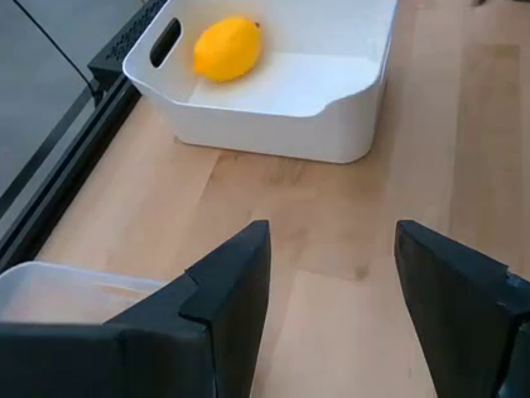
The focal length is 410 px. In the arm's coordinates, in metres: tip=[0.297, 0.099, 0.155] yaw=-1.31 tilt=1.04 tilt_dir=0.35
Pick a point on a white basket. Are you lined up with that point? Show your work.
White basket: pixel (359, 108)
Where the gripper would land, going straight down: (359, 384)
Error right in the image ≈ 0.016 m
Error up in the image ≈ 0.151 m
Image right, in the arm's axes = (cos(yaw), sin(yaw)) = (cos(-1.31), sin(-1.31)) = (0.258, -0.966)
Image up, in the arm's axes = (-sin(yaw), cos(yaw)) = (0.966, 0.258)
Move = error right · image right + error up · image up = 0.016 · (0.258, -0.966) + 0.151 · (0.966, 0.258) = (0.150, 0.024) m
Goal = tip + move = (0.297, 0.099) + (0.150, 0.024) = (0.447, 0.123) m
Length of the move = √(0.150² + 0.024²) = 0.152 m
Lined up (within 0.02 m)? 0.152 ≥ 0.02, so no
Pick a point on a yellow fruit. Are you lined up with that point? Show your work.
Yellow fruit: pixel (226, 47)
Where the gripper would land, going straight down: (359, 384)
Error right in the image ≈ -0.090 m
Error up in the image ≈ 0.260 m
Image right, in the arm's axes = (cos(yaw), sin(yaw)) = (cos(-1.31), sin(-1.31)) = (0.258, -0.966)
Image up, in the arm's axes = (-sin(yaw), cos(yaw)) = (0.966, 0.258)
Move = error right · image right + error up · image up = -0.090 · (0.258, -0.966) + 0.260 · (0.966, 0.258) = (0.228, 0.154) m
Goal = tip + move = (0.297, 0.099) + (0.228, 0.154) = (0.525, 0.253) m
Length of the move = √(0.228² + 0.154²) = 0.275 m
Lined up (within 0.02 m)? 0.275 ≥ 0.02, so no
